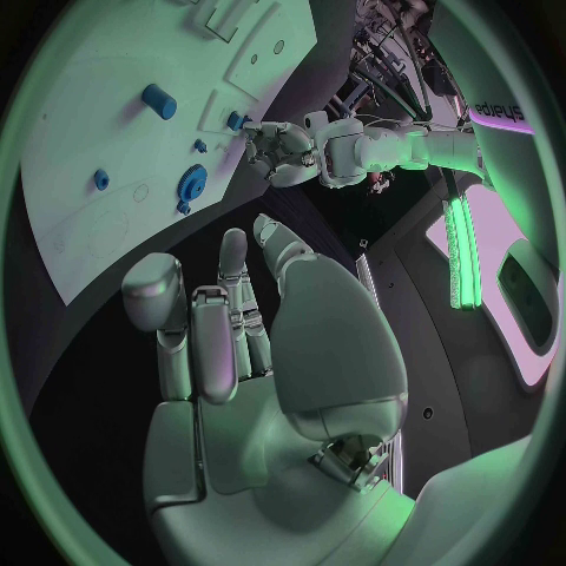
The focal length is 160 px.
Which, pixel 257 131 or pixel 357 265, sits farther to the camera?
pixel 357 265

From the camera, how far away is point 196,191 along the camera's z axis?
0.248 m

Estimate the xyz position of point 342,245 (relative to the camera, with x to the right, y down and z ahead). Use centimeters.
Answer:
(109.3, -50.1, 260.7)

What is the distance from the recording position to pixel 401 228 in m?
2.191

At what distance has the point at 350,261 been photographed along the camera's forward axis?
263.3cm

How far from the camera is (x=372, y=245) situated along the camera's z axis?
102.77 inches

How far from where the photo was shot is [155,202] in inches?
7.61

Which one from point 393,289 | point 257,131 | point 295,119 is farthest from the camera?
point 393,289

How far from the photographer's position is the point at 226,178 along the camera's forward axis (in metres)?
0.362

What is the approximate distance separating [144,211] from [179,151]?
0.295 ft

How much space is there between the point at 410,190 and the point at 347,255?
160.1cm

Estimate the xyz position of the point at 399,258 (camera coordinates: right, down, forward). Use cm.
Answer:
(174.6, -27.2, 193.5)

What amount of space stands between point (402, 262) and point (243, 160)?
2.353 m

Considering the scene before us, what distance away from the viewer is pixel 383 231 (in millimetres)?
2484

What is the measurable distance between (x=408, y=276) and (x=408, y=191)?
4.839 feet

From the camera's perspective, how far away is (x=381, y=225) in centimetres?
245.3

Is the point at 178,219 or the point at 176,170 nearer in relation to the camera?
the point at 176,170

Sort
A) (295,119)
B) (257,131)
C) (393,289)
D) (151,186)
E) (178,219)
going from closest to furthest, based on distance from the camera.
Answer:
(151,186) → (257,131) → (178,219) → (295,119) → (393,289)

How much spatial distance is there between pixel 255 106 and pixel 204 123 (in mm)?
118

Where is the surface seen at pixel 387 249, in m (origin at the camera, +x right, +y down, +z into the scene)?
(1.756, -0.426, 2.229)

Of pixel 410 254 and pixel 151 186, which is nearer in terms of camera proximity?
pixel 151 186

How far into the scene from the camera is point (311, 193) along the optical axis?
2411 millimetres

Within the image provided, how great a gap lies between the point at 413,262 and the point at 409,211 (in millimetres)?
1101
